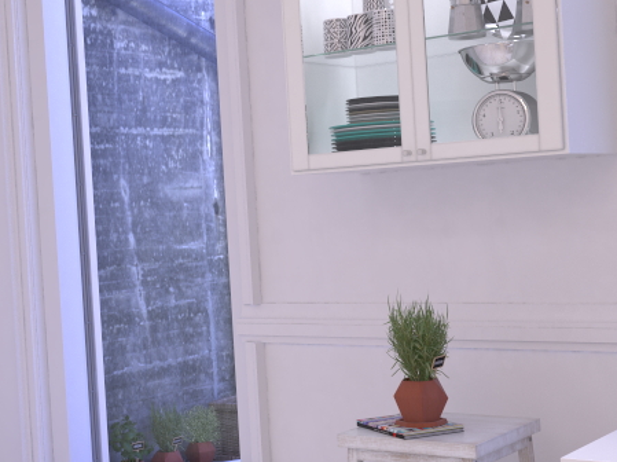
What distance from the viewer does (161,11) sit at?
503cm

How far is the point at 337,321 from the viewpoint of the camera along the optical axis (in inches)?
154

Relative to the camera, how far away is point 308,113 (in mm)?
3484

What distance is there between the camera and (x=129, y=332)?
493cm

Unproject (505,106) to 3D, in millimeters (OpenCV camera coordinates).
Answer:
(494, -316, 3163)

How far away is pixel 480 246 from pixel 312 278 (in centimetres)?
60

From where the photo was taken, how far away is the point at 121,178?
492 centimetres

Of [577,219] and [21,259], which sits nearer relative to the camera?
[577,219]

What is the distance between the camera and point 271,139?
4.04 metres

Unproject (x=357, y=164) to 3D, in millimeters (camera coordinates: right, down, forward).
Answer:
(134, -184, 3404)

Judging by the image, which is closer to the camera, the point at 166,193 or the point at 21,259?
the point at 21,259

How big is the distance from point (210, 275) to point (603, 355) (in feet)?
6.80

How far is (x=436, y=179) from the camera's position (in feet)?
12.2

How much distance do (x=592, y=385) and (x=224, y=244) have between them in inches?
81.3

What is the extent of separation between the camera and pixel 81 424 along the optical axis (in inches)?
187

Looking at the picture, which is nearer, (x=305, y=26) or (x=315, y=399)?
(x=305, y=26)

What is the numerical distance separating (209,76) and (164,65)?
215 millimetres

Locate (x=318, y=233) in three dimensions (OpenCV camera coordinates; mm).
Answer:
(29, 7, 3957)

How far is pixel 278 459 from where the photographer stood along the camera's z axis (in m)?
4.09

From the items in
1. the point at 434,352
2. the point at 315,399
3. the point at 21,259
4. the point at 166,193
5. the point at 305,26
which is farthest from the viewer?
the point at 166,193

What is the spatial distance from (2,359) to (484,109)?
2.47 meters

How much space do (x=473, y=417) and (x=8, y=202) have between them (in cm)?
214

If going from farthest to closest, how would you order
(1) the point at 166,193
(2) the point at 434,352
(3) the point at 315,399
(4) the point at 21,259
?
(1) the point at 166,193 > (4) the point at 21,259 > (3) the point at 315,399 > (2) the point at 434,352
